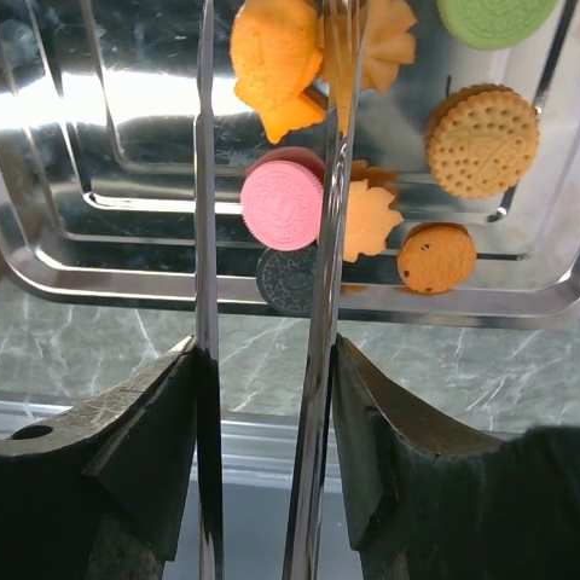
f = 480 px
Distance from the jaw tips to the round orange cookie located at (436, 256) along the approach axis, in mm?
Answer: 93 mm
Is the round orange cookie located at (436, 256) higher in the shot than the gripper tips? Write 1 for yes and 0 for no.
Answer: 1
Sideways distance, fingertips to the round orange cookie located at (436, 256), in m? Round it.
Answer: Right: 0.09 m
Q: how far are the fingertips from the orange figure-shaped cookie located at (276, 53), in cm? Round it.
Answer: 12 cm
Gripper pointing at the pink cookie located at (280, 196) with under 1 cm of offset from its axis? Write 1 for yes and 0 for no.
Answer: 0
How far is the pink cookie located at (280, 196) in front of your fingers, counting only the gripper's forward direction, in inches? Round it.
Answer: 4 in
